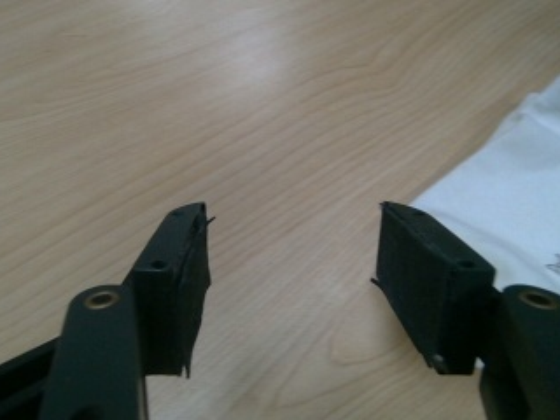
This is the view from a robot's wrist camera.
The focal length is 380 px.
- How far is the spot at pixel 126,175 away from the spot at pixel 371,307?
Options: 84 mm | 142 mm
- 142 mm
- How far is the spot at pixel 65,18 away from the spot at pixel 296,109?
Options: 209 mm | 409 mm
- 209 mm
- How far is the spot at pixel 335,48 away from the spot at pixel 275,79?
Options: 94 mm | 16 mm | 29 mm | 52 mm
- 52 mm
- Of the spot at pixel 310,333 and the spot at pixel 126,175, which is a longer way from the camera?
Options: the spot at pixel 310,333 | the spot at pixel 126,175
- the spot at pixel 126,175
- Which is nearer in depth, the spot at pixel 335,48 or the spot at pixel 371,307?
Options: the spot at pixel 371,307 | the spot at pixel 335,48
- the spot at pixel 371,307
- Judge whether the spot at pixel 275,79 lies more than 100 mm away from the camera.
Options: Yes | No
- Yes
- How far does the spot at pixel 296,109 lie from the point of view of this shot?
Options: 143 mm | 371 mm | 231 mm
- 231 mm
